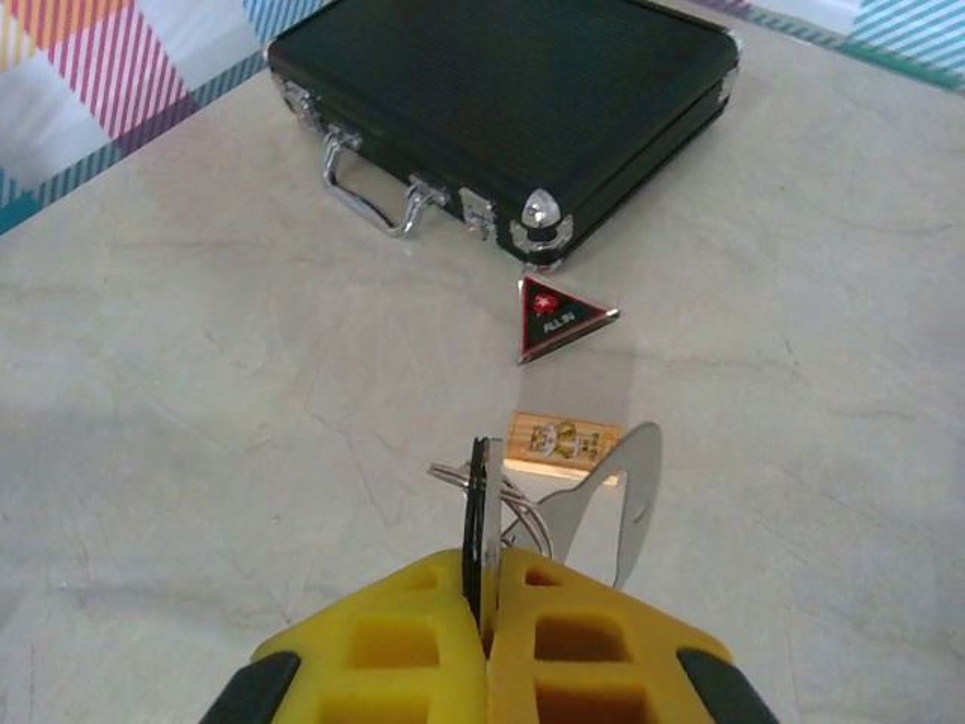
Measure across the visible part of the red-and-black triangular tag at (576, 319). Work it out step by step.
True size ≈ 5.6 cm
Opposite edges: (522, 319), (615, 319)
Size in the image = 615 - 522 = 93 px
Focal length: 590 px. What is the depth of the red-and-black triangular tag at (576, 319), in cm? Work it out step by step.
Distance = focal length × true size / size in the image = 590 × 5.6 / 93 = 35.5 cm
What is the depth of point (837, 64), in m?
0.452
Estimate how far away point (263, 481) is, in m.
0.340
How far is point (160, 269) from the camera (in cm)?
44.0
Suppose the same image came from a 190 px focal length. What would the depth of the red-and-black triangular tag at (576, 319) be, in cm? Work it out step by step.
Distance = focal length × true size / size in the image = 190 × 5.6 / 93 = 11.4 cm
